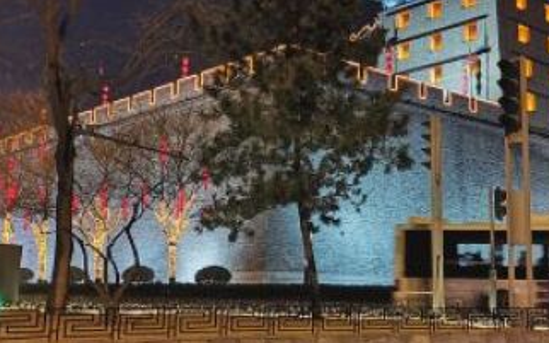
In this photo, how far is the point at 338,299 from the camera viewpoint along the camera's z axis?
31089 millimetres

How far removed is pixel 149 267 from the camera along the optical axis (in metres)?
46.6

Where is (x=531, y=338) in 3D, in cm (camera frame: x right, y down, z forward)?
(491, 319, 1710)

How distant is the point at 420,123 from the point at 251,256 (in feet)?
41.5

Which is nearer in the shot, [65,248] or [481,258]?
[65,248]

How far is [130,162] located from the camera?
36905 mm

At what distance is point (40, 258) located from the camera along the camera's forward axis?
51.6 metres

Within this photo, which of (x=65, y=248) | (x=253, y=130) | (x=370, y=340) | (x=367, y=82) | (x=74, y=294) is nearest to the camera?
(x=370, y=340)

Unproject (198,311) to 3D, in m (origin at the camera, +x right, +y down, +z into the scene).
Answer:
(-2.02, 3.73, 24.24)

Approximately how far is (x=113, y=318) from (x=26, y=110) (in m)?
27.5

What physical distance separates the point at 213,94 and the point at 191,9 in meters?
7.32

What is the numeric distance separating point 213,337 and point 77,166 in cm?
3445

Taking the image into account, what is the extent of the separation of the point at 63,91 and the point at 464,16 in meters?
51.3

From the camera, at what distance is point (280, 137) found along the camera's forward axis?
25.2 metres

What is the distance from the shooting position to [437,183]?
837 inches

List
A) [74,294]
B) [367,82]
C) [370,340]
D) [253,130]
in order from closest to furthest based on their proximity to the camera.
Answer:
[370,340], [253,130], [74,294], [367,82]

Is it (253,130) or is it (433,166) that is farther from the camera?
(253,130)

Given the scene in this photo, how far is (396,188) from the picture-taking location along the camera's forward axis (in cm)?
4600

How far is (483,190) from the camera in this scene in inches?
2122

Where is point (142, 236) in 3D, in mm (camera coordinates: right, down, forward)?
(-6918, 3391, 47684)

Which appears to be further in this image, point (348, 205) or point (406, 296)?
point (348, 205)

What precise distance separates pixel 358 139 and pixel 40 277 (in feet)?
101

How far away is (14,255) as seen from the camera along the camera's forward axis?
1876cm
